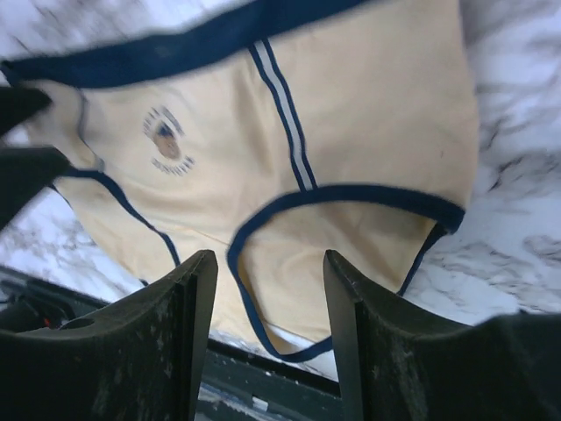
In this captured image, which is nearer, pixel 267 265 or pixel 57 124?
pixel 267 265

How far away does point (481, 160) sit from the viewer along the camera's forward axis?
0.406 feet

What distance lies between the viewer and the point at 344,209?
162 millimetres

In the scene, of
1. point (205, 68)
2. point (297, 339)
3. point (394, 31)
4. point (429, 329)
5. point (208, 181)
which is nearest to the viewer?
point (429, 329)

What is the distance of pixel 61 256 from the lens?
373 millimetres

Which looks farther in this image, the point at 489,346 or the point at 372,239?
the point at 372,239

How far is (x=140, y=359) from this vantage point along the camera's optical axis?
0.233ft

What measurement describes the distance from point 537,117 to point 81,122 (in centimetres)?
25.3

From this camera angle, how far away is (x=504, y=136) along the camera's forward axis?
0.117 m

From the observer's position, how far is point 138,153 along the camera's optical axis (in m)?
0.216

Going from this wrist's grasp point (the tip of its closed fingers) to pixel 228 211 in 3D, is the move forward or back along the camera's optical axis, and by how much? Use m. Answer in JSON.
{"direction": "forward", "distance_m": 0.054}

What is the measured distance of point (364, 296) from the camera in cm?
9.0

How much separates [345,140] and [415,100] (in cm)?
3.2

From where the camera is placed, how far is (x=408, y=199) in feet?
0.467

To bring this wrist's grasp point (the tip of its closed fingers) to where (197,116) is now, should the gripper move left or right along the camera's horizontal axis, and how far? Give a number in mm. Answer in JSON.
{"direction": "left", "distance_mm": 39}

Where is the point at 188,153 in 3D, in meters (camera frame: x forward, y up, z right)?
(0.196, 0.034, -0.054)

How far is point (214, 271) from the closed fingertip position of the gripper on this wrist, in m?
0.024

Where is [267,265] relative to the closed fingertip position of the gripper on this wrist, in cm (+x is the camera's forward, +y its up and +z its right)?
(6.1, -1.2, -0.4)

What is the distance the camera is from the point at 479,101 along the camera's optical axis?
0.378 ft

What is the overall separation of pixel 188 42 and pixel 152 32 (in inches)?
0.95

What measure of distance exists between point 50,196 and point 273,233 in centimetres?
24.2

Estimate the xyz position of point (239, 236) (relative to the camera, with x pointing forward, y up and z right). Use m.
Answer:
(0.206, -0.014, -0.026)

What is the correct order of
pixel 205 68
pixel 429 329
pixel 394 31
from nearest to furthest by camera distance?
pixel 429 329 < pixel 394 31 < pixel 205 68

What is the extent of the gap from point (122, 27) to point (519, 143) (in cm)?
18.8

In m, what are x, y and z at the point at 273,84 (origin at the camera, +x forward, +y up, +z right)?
(0.149, 0.056, -0.004)

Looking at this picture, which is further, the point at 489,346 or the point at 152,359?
the point at 152,359

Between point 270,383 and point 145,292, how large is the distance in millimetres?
225
